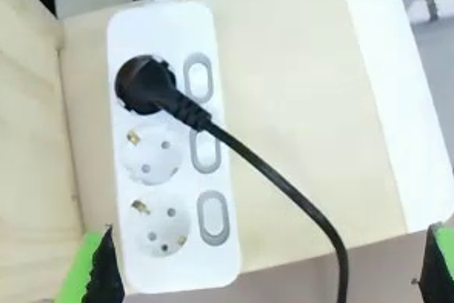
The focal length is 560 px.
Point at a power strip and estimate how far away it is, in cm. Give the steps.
Pixel: (163, 214)
Opposite edges: (153, 3), (185, 289)
Size in the image = sqrt((185 - 153)^2 + (289 - 3)^2) = 288 px
True size: about 18.7 cm
Depth = focal length * true size / size in the image = 560 * 18.7 / 288 = 36.4 cm
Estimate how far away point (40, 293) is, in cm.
25.2
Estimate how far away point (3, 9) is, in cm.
27.6
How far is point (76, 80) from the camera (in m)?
0.370
